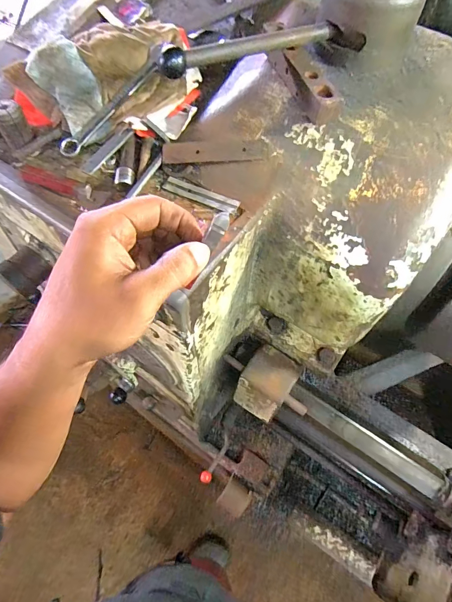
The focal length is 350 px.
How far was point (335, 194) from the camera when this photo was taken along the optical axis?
363 millimetres

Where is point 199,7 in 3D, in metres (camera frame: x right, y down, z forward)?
(-0.039, -0.429, 0.516)

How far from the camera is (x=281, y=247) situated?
0.409m

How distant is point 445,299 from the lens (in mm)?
398

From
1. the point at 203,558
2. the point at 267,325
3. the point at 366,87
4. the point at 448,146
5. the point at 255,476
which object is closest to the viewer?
the point at 448,146

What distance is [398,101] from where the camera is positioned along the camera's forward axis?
38.4cm

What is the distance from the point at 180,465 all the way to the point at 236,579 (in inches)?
16.27

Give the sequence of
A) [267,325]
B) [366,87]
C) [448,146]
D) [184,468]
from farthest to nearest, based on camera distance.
[184,468]
[267,325]
[366,87]
[448,146]

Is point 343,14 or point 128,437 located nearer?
point 343,14

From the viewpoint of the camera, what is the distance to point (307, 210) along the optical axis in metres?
0.374

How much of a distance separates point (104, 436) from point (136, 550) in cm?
40.6

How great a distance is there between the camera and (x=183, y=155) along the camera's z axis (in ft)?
1.296

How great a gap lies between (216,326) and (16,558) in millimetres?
1211

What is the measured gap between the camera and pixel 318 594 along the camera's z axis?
1149 millimetres

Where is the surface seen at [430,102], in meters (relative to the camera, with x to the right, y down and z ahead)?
(0.221, -0.215, 0.383)

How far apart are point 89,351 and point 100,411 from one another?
136.2cm

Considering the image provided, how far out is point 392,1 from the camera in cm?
35.5

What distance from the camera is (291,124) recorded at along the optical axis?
383 millimetres

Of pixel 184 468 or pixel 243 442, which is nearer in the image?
pixel 243 442

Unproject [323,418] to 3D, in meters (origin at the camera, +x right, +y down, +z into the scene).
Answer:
(0.168, 0.203, 0.611)

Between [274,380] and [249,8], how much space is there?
0.556 m

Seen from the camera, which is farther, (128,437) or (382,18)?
(128,437)

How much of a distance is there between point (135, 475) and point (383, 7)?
144.9 cm
